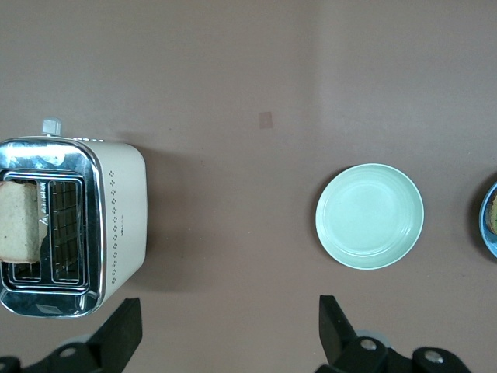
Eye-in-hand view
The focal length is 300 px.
how much to nudge the hand left or right for the slice @ column 19, row 241
A rough figure will do. -> 289 mm to the left
how far do the fingers have to go forward to get to the slice @ column 19, row 241
A rough figure will do. -> Roughly 219 mm
how far sideways is the toaster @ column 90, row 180 from the tool tip
A rough figure will do. -> 198 mm to the left
